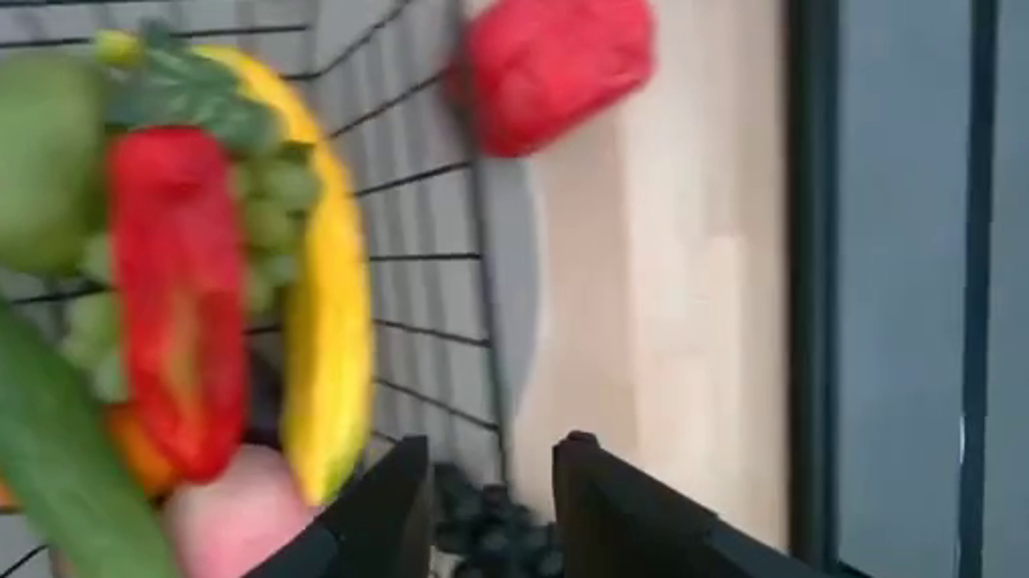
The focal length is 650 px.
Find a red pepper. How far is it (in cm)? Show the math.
Pixel: (178, 235)
Edge pixels: (123, 307), (240, 302)
Size in pixels = sqrt((240 - 123)**2 + (307 - 302)**2) = 117 px
Actual size ~ 3.2 cm
Distance from the camera = focal length * actual size / size in pixels = 650 * 3.2 / 117 = 17.8 cm
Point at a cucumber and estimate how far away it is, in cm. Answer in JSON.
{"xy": [21, 403], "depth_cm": 20.9}
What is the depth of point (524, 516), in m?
0.320
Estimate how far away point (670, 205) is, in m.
0.348
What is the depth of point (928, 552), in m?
0.415
